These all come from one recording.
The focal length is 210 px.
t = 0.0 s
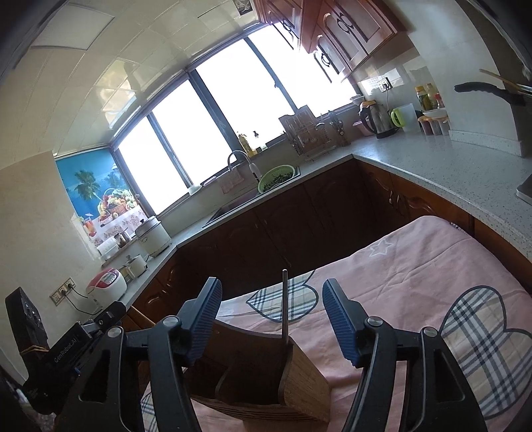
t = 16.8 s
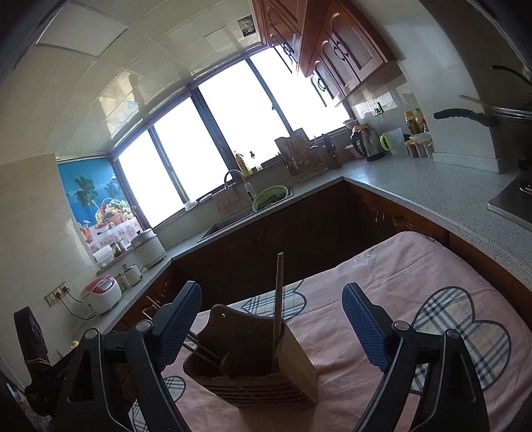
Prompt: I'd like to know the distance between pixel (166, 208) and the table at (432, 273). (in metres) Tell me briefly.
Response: Best guess: 2.47 m.

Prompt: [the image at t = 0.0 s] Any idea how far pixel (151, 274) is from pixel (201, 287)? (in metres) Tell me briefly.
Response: They're about 0.49 m apart.

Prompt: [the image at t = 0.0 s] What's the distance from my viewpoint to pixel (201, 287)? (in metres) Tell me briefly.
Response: 1.56 m from the camera.

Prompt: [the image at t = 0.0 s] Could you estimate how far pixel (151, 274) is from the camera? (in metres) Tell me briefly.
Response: Approximately 1.17 m.

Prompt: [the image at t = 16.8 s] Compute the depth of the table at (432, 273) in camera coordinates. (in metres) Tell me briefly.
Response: That's 0.30 m.

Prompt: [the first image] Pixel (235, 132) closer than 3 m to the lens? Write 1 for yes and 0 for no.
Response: 1

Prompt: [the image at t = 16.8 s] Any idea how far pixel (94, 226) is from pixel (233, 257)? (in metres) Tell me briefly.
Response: Estimated: 1.51 m.

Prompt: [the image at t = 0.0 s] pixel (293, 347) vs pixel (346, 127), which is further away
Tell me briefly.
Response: Looks like pixel (346, 127).

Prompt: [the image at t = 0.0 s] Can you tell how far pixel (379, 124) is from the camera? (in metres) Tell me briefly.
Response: Maybe 1.04 m.

